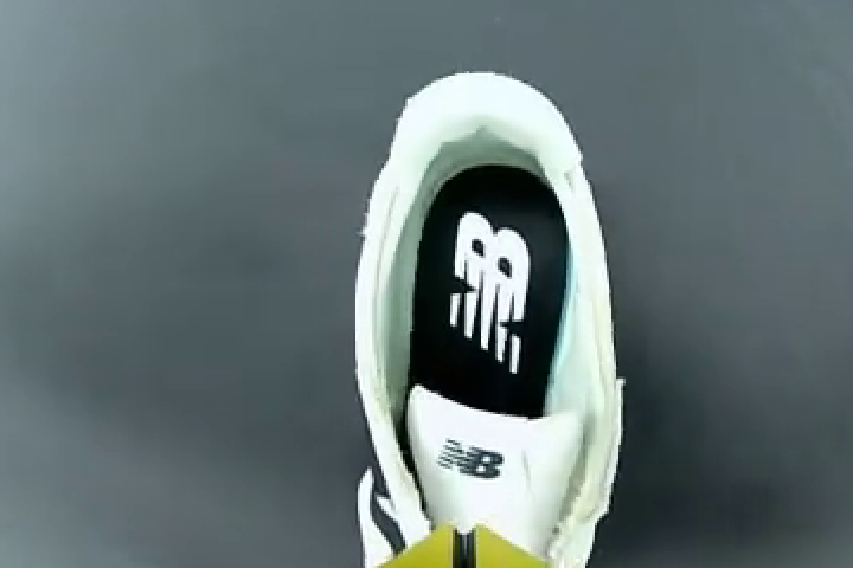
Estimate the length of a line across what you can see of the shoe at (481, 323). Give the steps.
Real span ~ 7.7 cm
Endpoints: (356, 323), (610, 323)
Apparent span = 610 - 356 = 254 px
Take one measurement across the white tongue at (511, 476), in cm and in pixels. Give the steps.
Real span ~ 4.4 cm
Endpoints: (415, 460), (566, 486)
Apparent span = sqrt((566 - 415)**2 + (486 - 460)**2) = 153 px
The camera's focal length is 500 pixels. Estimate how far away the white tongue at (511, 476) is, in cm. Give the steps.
Depth = focal length * real span / apparent span = 500 * 4.4 / 153 = 14.4 cm
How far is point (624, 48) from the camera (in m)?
0.213
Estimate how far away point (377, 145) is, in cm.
22.5
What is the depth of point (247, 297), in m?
0.237
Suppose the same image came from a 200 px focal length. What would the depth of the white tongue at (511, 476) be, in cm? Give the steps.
Depth = focal length * real span / apparent span = 200 * 4.4 / 153 = 5.8 cm
